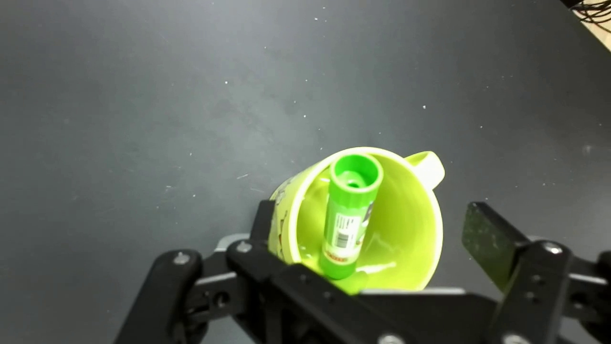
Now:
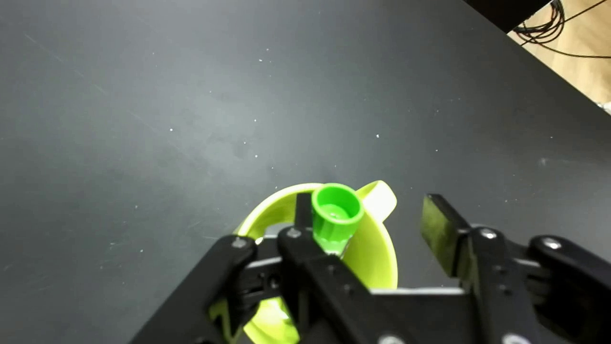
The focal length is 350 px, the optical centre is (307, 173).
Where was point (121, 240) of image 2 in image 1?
[176, 184]
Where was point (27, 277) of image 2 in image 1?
[94, 209]
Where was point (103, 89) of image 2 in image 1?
[164, 36]
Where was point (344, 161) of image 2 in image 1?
[389, 129]
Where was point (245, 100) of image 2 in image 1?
[298, 59]
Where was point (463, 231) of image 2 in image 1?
on the gripper
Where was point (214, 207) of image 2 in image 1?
[262, 162]
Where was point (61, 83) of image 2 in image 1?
[126, 27]
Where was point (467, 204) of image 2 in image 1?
[505, 184]
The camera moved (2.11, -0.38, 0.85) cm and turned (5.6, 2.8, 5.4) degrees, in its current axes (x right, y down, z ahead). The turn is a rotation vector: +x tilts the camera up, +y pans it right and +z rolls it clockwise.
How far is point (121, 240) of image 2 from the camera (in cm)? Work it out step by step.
Same point in image 1: (176, 184)
Lens distortion: small
Without the rotation = (176, 184) rotated by (-5.6, -2.8, -5.4) degrees = (158, 233)
Parallax in x = 158 - 121 = 37 px
Pixels from centre = 158 - 307 = -149 px
Depth = (focal length * move right - pixels from centre * move ahead) / parallax = (350 * 2.11 - (-149) * 0.85) / 37 = (738.5 - (-126.65)) / 37 = 865.15 / 37 = 23.4 cm
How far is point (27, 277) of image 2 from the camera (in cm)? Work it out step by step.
Same point in image 1: (94, 209)
Lens distortion: small
Without the rotation = (94, 209) rotated by (-5.6, -2.8, -5.4) degrees = (72, 268)
Parallax in x = 72 - 27 = 45 px
Pixels from centre = 72 - 307 = -235 px
Depth = (focal length * move right - pixels from centre * move ahead) / parallax = (350 * 2.11 - (-235) * 0.85) / 45 = (738.5 - (-199.75)) / 45 = 938.25 / 45 = 20.9 cm
